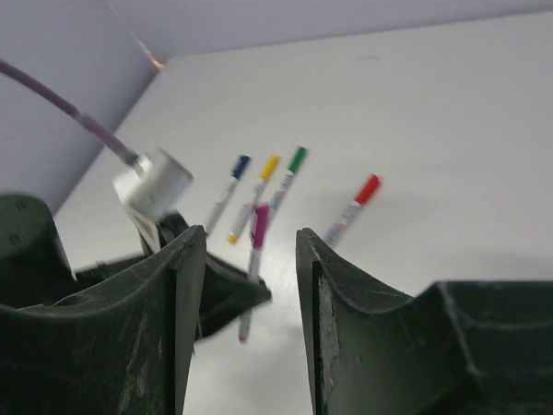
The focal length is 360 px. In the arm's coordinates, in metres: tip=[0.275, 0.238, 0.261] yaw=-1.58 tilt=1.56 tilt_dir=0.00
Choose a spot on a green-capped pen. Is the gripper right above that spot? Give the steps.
Green-capped pen: at (293, 168)
Where the gripper would land: (376, 366)
Offset right in the picture ~ -0.064 m
Offset up in the picture ~ 0.255 m
Picture right, in the arm's axes = (cos(yaw), sin(yaw)) = (cos(-1.58), sin(-1.58)) = (-0.009, -1.000)
Picture up, in the arm's axes = (-sin(yaw), cos(yaw)) = (1.000, -0.009)
Move = offset right * picture right + offset up * picture up = -0.064 * (-0.009, -1.000) + 0.255 * (1.000, -0.009) = (0.256, 0.062) m
Target = tip + move = (0.275, 0.238) + (0.256, 0.062) = (0.531, 0.300) m
Length of the move = sqrt(0.256**2 + 0.062**2) = 0.263 m
Lined up (within 0.02 m)? 0.263 >= 0.02, so no
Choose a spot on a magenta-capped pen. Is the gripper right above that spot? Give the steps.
Magenta-capped pen: at (259, 226)
Where the gripper would land: (376, 366)
Offset right in the picture ~ -0.062 m
Offset up in the picture ~ 0.096 m
Picture right, in the arm's axes = (cos(yaw), sin(yaw)) = (cos(-1.58), sin(-1.58)) = (-0.009, -1.000)
Picture up, in the arm's axes = (-sin(yaw), cos(yaw)) = (1.000, -0.009)
Move = offset right * picture right + offset up * picture up = -0.062 * (-0.009, -1.000) + 0.096 * (1.000, -0.009) = (0.097, 0.061) m
Target = tip + move = (0.275, 0.238) + (0.097, 0.061) = (0.372, 0.299) m
Length of the move = sqrt(0.097**2 + 0.061**2) = 0.115 m
Lined up (within 0.02 m)? 0.115 >= 0.02, so no
